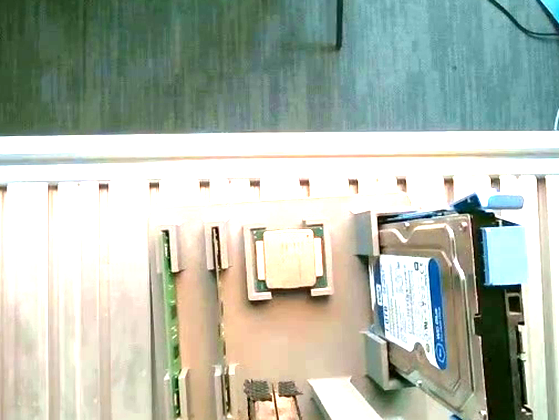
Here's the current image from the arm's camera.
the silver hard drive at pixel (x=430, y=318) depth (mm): 243
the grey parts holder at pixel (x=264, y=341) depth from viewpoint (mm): 333
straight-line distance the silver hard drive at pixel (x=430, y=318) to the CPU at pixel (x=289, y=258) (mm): 115
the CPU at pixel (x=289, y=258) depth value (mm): 327
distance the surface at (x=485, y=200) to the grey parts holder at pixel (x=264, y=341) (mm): 200
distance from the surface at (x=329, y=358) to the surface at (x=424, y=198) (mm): 150
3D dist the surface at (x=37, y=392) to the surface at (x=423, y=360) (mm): 283
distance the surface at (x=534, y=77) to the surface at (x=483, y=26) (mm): 216
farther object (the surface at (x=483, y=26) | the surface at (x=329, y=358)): surface at (x=483, y=26)
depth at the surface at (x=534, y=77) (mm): 1358
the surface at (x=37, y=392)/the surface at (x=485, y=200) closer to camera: surface at (x=485, y=200)
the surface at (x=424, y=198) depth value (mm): 365
